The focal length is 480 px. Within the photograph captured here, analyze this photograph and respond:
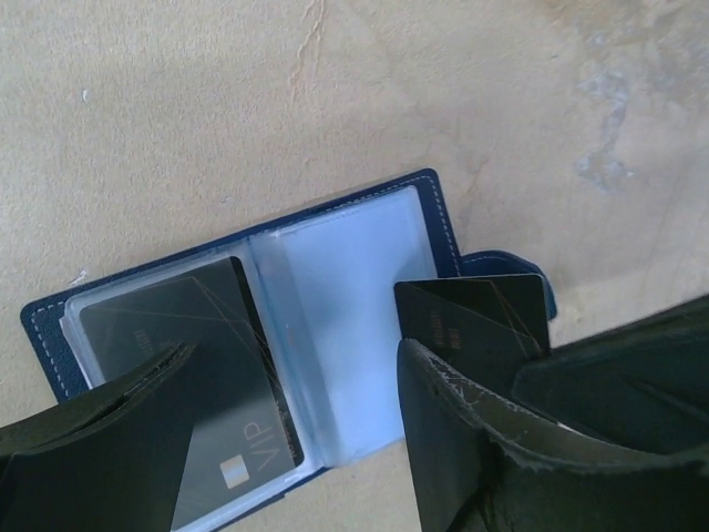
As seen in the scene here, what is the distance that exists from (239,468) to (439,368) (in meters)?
0.095

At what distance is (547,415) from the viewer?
0.161 m

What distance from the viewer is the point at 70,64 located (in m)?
0.144

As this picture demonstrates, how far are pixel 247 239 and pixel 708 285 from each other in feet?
0.858

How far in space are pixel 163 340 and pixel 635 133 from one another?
238 mm

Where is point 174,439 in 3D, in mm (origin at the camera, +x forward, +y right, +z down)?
(116, -45, 43)

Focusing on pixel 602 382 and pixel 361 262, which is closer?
pixel 602 382

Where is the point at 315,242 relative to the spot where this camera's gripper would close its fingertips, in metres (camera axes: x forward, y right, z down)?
(0.024, 0.003, -0.035)

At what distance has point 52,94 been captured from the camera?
5.63 inches

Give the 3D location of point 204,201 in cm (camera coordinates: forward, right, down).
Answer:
(16.5, -5.3, -2.3)

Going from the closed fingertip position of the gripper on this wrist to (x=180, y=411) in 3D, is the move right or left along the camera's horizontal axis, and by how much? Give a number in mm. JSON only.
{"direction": "left", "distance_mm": 27}

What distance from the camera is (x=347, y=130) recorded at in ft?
0.601

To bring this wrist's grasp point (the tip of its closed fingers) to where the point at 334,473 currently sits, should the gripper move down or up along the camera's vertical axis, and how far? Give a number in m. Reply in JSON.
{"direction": "down", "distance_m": 0.060}

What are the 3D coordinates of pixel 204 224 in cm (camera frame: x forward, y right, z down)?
(16.6, -5.4, -1.5)

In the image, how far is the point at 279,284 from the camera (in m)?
0.167

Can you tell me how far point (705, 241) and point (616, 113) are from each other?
96mm

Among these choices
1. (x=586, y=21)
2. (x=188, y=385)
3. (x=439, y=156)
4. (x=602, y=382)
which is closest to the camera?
(x=188, y=385)

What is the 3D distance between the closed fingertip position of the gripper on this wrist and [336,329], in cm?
3.2

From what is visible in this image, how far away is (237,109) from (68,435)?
126mm

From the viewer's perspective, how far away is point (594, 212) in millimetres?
238

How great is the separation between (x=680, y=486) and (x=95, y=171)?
0.164 meters

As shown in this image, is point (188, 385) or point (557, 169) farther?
point (557, 169)

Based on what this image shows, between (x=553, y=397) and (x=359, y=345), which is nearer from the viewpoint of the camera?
(x=553, y=397)

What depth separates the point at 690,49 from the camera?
252 millimetres

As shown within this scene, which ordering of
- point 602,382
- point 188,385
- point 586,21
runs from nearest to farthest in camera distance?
point 188,385
point 602,382
point 586,21

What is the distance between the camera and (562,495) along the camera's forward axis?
0.051 meters

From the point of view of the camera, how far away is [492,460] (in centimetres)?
7.0
